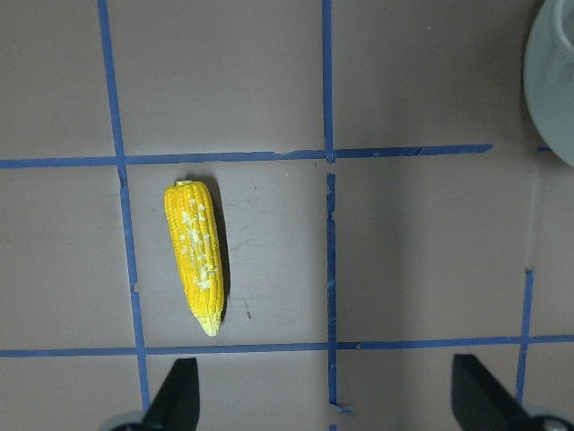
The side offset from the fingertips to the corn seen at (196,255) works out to 11.5 cm left.
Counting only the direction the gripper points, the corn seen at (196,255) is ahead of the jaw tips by 30.0 cm.
